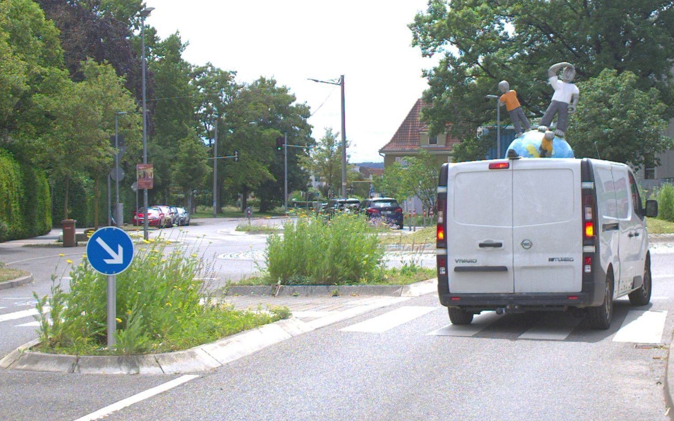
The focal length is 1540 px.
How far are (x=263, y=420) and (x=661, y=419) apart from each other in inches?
111

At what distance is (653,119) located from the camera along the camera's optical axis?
2514 inches

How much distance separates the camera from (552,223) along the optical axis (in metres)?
16.6

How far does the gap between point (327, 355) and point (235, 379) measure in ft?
7.05

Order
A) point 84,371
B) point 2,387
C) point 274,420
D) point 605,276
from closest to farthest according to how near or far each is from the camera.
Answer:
point 274,420 < point 2,387 < point 84,371 < point 605,276

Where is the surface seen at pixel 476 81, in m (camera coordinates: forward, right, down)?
(78.97, 7.12, -6.56)

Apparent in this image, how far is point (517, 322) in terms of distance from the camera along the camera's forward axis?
1842 centimetres

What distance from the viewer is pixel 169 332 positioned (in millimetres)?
13686

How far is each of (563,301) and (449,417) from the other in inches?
236

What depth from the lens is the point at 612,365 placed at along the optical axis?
46.5ft

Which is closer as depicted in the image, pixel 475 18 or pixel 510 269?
pixel 510 269

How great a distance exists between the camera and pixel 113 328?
45.7ft

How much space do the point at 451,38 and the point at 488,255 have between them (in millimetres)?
61107

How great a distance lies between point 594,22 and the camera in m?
75.3

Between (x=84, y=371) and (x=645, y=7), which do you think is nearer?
(x=84, y=371)

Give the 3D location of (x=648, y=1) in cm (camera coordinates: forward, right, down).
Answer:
(7126, 1438, -961)

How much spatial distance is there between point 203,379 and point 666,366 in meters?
4.44

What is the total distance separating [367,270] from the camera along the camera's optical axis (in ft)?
79.0

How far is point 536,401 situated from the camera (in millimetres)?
11790

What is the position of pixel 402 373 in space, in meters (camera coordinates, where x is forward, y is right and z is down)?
(13.28, 0.57, 1.39)

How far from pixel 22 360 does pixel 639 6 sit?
61201mm

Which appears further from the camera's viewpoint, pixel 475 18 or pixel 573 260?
pixel 475 18

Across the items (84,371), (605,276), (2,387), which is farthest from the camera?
(605,276)
